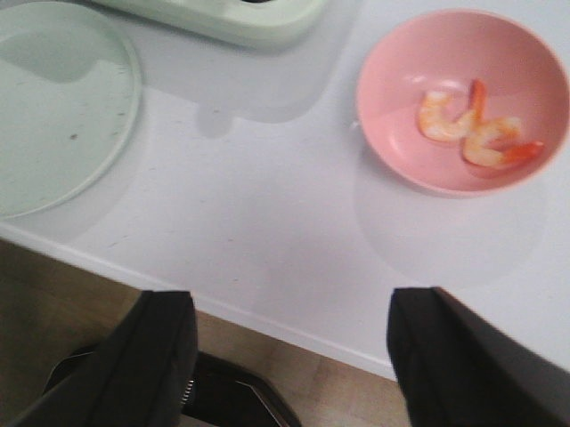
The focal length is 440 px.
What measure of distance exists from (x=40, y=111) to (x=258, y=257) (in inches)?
8.35

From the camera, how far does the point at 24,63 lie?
14.50 inches

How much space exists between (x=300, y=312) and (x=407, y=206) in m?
0.11

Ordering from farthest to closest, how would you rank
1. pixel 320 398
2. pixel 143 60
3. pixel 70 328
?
pixel 70 328, pixel 320 398, pixel 143 60

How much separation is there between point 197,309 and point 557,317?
243 mm

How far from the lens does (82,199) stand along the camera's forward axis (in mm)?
334

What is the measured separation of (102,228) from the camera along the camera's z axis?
1.073ft

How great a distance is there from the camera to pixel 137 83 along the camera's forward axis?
342 millimetres

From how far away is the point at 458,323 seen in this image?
0.305ft

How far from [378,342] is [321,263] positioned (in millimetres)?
64

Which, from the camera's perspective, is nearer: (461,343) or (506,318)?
(461,343)

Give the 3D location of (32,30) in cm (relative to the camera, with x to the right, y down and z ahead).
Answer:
(-21.2, -14.7, 37.6)

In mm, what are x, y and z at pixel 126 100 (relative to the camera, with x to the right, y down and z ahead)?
(-125, -82, 352)

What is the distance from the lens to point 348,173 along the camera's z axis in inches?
13.06

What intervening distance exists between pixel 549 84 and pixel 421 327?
0.27 metres

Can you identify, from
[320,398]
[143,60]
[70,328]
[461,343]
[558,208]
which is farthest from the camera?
[70,328]

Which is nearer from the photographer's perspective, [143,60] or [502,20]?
[502,20]

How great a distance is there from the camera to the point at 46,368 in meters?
1.07

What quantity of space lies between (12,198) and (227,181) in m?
0.16

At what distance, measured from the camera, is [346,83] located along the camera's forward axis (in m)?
0.35

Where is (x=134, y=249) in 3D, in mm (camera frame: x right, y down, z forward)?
(-108, 34, 321)

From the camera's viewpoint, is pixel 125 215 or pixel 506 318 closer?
pixel 506 318

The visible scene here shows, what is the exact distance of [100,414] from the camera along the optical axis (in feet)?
0.24
